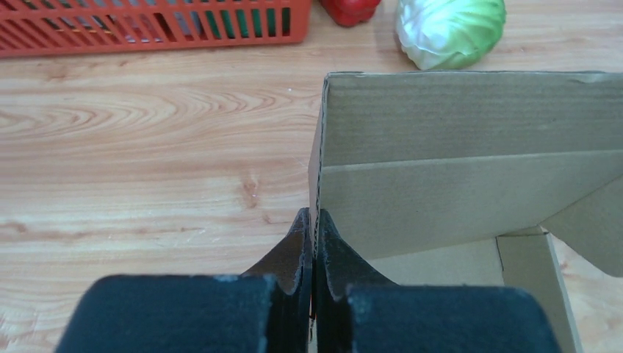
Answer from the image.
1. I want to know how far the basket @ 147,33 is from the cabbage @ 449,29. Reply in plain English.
About 11.5 inches.
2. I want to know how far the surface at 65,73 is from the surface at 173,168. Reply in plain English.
About 6.9 inches.
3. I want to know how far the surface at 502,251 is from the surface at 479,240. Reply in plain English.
About 0.8 inches.
